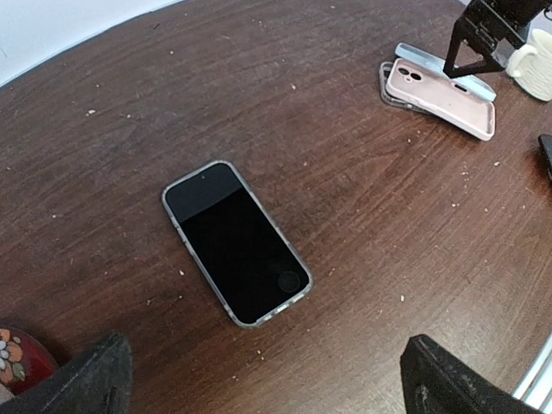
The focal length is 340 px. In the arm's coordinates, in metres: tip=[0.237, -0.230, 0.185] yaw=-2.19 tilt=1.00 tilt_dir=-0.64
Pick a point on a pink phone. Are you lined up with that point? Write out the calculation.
Pink phone: pixel (413, 84)
Where the gripper would land if it went straight down: (261, 370)
Error right in the image ≈ 0.190 m
Error up in the image ≈ 0.314 m
Image right, in the arm's axes = (cos(yaw), sin(yaw)) = (cos(-2.19), sin(-2.19)) = (-0.580, -0.814)
Image up, in the arm's axes = (-sin(yaw), cos(yaw)) = (0.814, -0.580)
Move = error right × image right + error up × image up = 0.190 × (-0.580, -0.814) + 0.314 × (0.814, -0.580) = (0.145, -0.337) m
Target = tip + move = (0.237, -0.230) + (0.145, -0.337) = (0.382, -0.567) m
Length of the move = √(0.145² + (-0.337)²) = 0.367 m
Lined up (within 0.02 m)? 0.367 ≥ 0.02, so no
